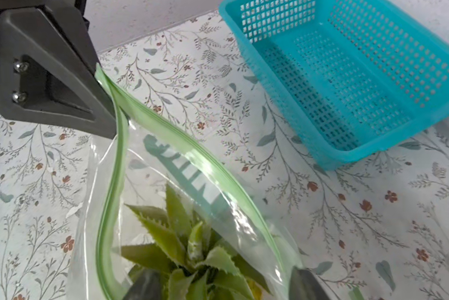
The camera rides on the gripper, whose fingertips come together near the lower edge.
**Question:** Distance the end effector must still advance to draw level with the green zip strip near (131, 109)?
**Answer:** 9.7 centimetres.

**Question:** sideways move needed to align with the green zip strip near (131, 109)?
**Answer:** 5.6 centimetres to the left.

